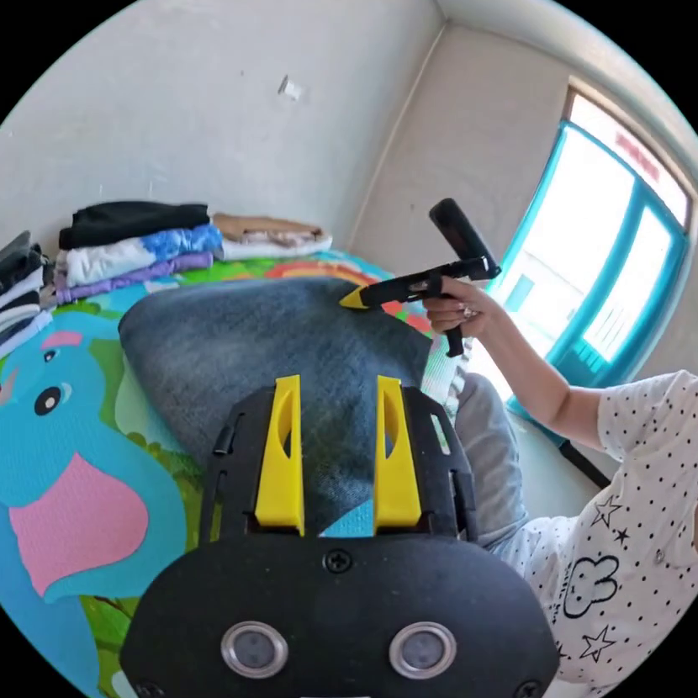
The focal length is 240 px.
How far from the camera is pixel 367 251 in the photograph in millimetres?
2201

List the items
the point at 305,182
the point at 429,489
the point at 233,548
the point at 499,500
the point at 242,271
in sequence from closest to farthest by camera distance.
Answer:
the point at 233,548 < the point at 429,489 < the point at 499,500 < the point at 242,271 < the point at 305,182

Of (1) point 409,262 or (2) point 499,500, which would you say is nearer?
(2) point 499,500

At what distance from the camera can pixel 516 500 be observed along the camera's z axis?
1.472 feet

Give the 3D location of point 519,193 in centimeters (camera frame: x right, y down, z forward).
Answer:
(137.5, -130.2, 140.0)

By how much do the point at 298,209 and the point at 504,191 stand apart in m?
1.638

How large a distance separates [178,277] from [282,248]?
42.7 cm

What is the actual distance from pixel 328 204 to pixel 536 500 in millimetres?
2765

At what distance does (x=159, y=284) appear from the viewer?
493mm

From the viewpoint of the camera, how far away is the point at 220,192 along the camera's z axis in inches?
35.39

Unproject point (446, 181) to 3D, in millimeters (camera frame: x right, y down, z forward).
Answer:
(830, -1444, 1649)

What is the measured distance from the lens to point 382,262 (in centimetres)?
218.3

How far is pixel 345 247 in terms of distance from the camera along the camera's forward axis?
216.2cm

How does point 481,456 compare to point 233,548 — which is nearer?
point 233,548

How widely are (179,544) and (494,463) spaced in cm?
66.1

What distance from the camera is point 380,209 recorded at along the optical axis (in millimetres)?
1996

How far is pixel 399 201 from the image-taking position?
1.894 metres

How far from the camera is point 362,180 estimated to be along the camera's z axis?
1.770 m

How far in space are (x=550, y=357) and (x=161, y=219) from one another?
284.0cm

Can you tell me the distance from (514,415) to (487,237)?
1.803m

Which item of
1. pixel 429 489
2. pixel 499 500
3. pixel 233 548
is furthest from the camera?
pixel 499 500

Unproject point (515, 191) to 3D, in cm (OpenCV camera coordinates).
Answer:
(134.4, -131.7, 141.3)

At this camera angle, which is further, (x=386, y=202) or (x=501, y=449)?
(x=386, y=202)
